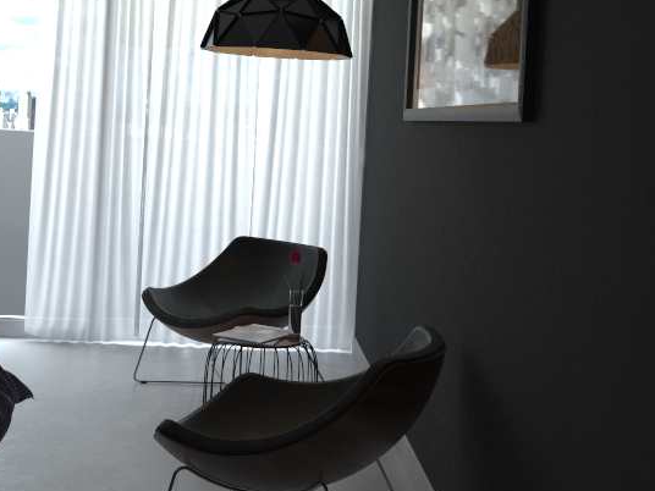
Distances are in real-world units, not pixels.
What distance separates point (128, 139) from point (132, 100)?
0.22m

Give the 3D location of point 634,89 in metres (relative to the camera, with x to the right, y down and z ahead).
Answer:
(0.56, -0.28, 1.93)

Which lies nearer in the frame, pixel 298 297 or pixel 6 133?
pixel 298 297

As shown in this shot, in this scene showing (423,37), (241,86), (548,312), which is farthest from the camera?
(241,86)

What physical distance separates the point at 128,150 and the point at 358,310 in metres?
1.56

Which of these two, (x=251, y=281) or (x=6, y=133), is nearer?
(x=251, y=281)

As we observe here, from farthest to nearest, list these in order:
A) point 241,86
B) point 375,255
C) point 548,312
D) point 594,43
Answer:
1. point 241,86
2. point 375,255
3. point 548,312
4. point 594,43

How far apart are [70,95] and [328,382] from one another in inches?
122

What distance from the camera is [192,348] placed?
6146 millimetres

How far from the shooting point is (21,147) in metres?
6.12

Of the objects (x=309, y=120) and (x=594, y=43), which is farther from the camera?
(x=309, y=120)

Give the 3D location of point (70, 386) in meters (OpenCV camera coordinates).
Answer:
(-1.20, 0.66, 5.18)

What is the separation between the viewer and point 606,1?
82.4 inches

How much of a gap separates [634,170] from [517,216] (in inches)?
31.9

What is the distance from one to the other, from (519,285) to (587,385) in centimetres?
56

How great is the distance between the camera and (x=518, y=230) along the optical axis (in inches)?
107

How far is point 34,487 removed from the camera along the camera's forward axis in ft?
12.5

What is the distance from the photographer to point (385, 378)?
2873 millimetres

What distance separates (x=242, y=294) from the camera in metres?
5.56

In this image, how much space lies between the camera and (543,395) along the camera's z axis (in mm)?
2450

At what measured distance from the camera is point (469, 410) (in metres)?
3.19

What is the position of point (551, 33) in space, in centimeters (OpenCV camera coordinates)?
(52, -49, 247)

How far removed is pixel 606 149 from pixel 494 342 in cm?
97
